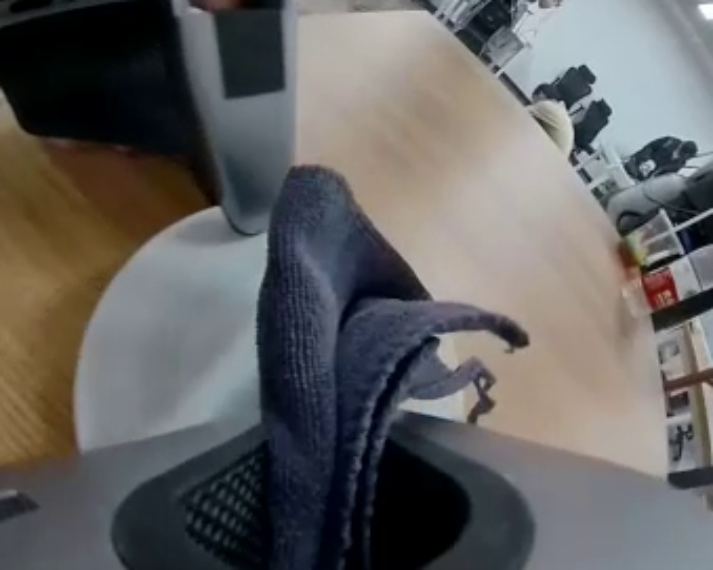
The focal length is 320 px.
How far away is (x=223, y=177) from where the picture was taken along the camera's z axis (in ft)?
0.28

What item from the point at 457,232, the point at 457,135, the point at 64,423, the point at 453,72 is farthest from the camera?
the point at 453,72

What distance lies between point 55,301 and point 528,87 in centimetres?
550.8

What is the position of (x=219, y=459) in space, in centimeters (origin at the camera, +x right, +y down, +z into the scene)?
(-3.2, 4.3, 6.8)

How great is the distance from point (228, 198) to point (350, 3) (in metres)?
3.31

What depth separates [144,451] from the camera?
6.6 cm

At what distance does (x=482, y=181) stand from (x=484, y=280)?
116 mm

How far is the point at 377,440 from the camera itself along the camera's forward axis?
8.0 cm

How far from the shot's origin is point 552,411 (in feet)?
0.70

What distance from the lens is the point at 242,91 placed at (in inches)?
2.75

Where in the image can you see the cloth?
[324,324]

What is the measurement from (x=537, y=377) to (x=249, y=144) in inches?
9.36

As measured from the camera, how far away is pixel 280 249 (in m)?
0.08

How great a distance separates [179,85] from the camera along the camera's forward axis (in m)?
0.06

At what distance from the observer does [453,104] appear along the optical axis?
33.0cm

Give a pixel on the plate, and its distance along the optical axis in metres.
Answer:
(154,337), 0.090 metres

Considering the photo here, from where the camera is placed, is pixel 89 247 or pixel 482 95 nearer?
pixel 89 247

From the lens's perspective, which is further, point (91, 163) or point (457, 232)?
point (457, 232)

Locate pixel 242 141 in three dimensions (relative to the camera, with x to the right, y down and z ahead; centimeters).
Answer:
(-3.2, -4.0, 8.1)
